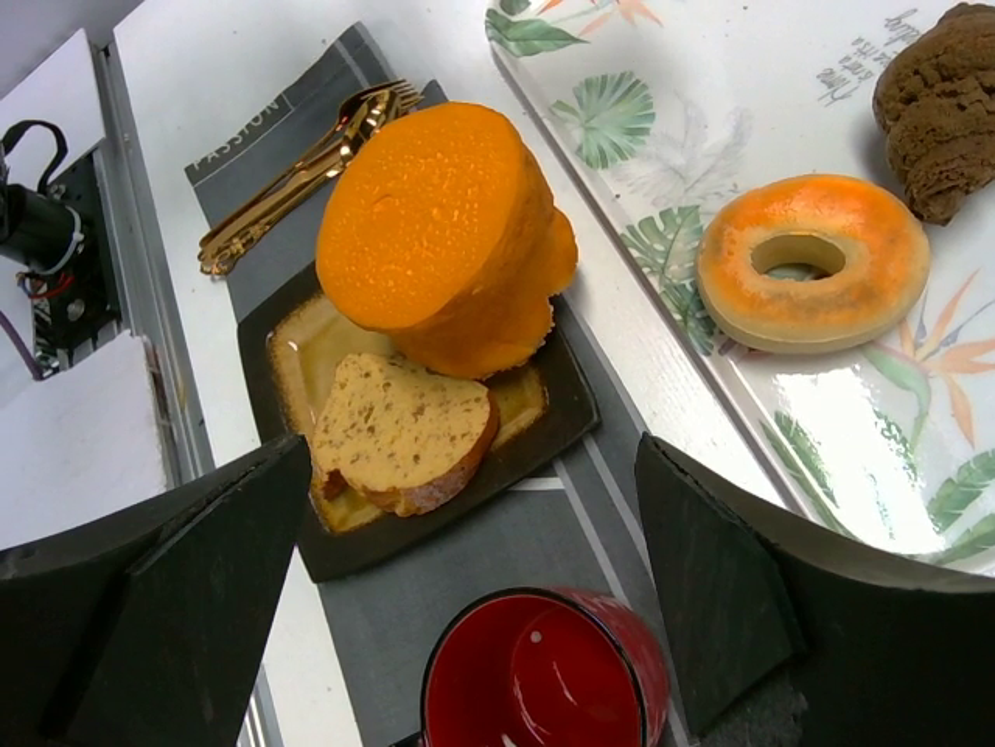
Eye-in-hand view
**Tool tip moves 1.3 in along its heading. Still short of the plate at pixel (333, 556) afterwards?
(A) Yes
(B) No**
A

**If I'm looking through this camera, how far away is the bread at pixel (401, 431)?
(A) 13.1 in
(B) 27.3 in
(C) 39.5 in
(D) 18.9 in**
A

**The plate at pixel (333, 556) sideways from the fingers: how far?
(A) right 3.5 in
(B) left 3.5 in**
B

